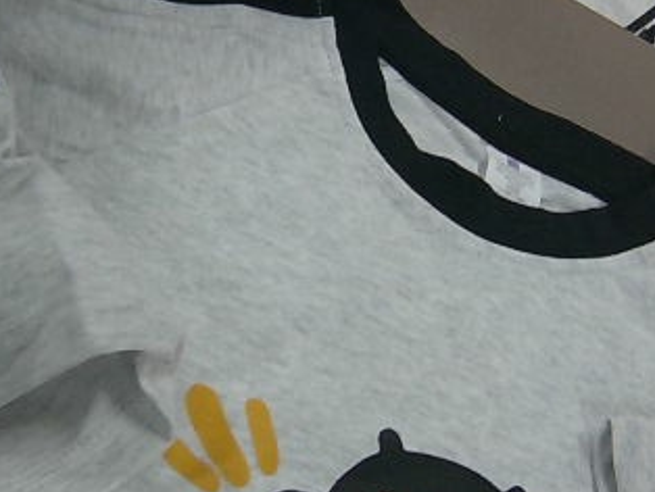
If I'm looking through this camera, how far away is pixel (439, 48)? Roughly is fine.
It's about 39 centimeters away.
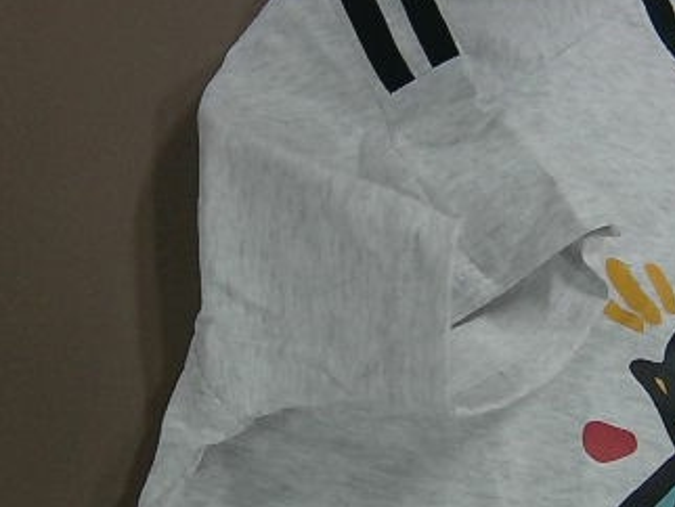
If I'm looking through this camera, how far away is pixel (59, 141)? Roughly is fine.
It's about 34 centimeters away.
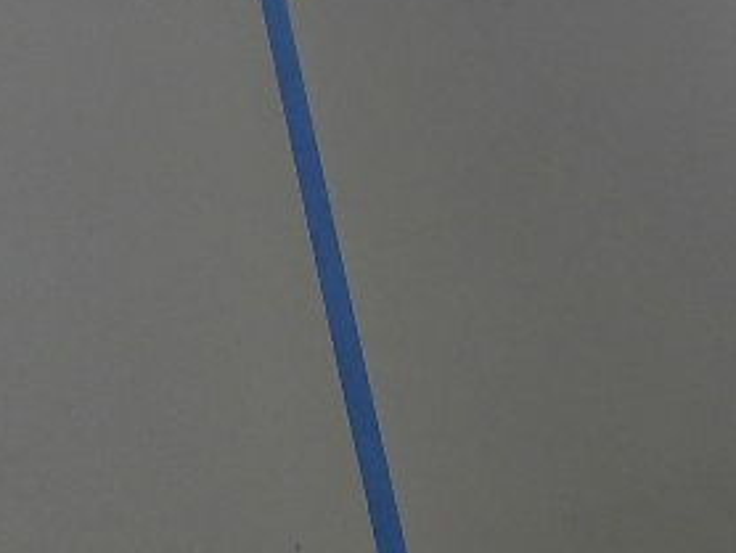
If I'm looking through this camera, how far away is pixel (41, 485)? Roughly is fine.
It's about 46 centimeters away.
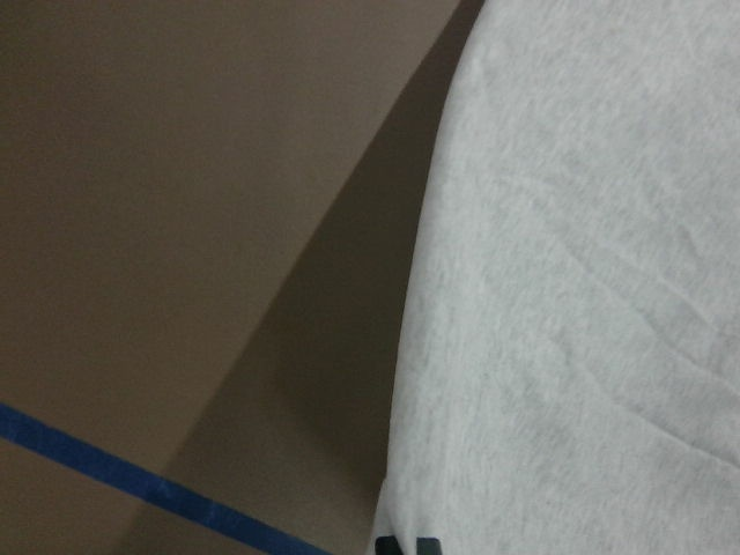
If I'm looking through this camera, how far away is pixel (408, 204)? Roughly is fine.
It's about 23 centimeters away.
